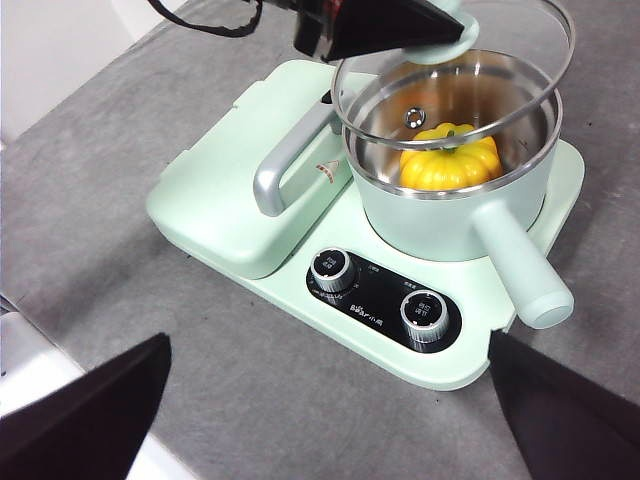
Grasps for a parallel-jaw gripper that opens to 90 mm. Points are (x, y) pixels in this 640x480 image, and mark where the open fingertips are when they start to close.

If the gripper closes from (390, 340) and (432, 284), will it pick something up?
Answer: No

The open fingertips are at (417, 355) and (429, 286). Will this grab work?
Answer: Yes

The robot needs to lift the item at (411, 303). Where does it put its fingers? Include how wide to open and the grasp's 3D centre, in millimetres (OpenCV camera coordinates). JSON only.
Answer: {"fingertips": [[388, 325], [463, 314]], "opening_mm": 54, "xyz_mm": [72, 60, 332]}

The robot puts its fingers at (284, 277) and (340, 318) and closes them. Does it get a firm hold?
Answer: No

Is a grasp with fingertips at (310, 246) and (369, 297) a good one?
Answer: Yes

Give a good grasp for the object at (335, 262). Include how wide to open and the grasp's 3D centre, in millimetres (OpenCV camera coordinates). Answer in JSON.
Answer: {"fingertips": [[310, 253], [362, 293]], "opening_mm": 64, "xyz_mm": [6, 29, 376]}

